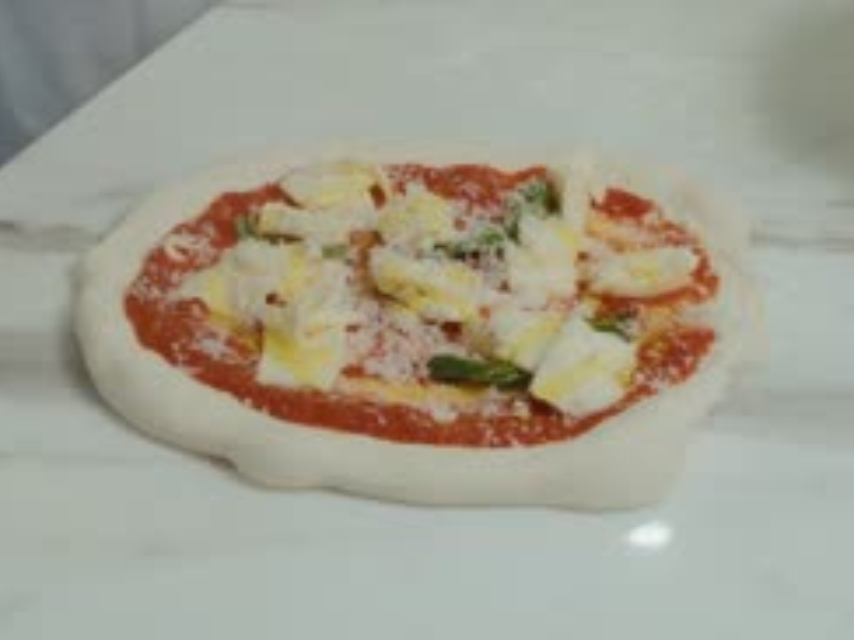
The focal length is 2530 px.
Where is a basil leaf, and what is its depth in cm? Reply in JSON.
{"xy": [477, 372], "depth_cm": 108.0}
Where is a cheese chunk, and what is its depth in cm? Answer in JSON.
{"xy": [253, 281], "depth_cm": 112.6}
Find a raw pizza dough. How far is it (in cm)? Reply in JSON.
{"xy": [390, 463], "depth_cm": 103.8}
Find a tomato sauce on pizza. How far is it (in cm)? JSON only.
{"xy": [432, 302], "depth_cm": 111.0}
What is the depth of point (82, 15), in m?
1.686
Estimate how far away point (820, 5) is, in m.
1.552
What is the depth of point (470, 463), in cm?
103.6
